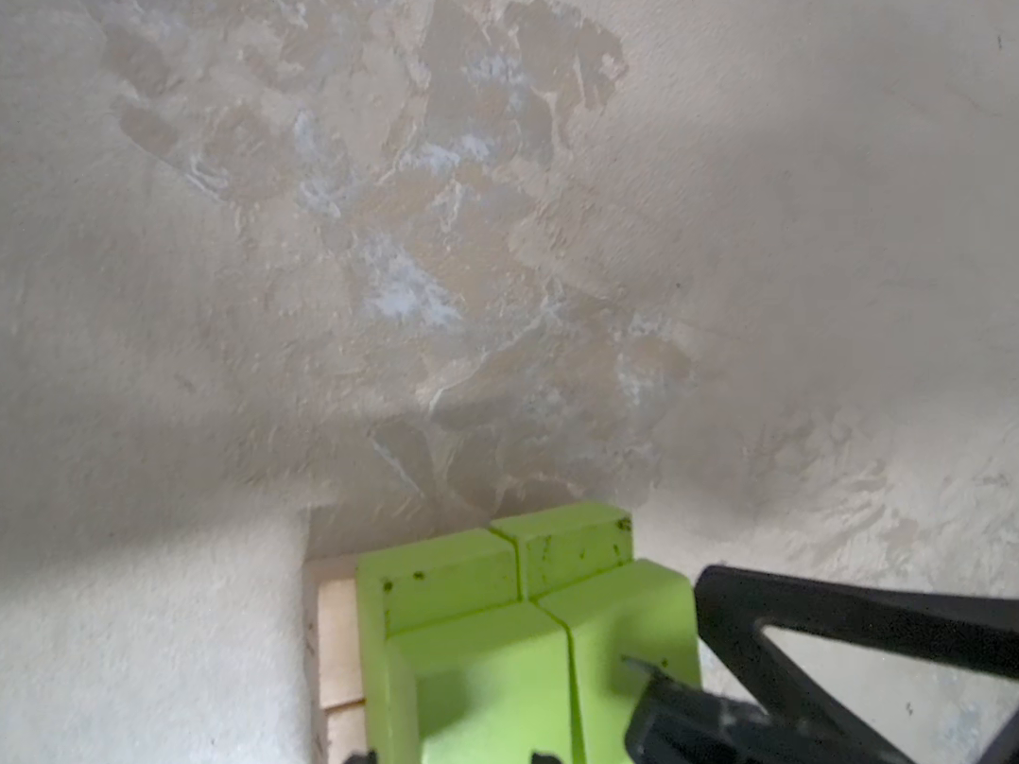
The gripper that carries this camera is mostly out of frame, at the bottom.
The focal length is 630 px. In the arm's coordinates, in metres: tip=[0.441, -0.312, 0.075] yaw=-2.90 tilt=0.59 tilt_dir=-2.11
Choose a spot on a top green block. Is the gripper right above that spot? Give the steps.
Top green block: at (576, 541)
Where the gripper would land: (417, 694)
Offset right in the image ≈ 0.043 m
Offset up in the image ≈ 0.014 m
Image right, in the arm's axes = (cos(yaw), sin(yaw)) = (cos(-2.90), sin(-2.90)) = (-0.971, -0.239)
Image up, in the arm's axes = (-sin(yaw), cos(yaw)) = (0.239, -0.971)
Move = offset right * image right + offset up * image up = 0.043 * (-0.971, -0.239) + 0.014 * (0.239, -0.971) = (-0.038, -0.024) m
Target = tip + move = (0.441, -0.312) + (-0.038, -0.024) = (0.403, -0.336) m
Length of the move = sqrt((-0.038)^2 + (-0.024)^2) = 0.045 m
Lined up (within 0.02 m)? 0.045 >= 0.02, so no
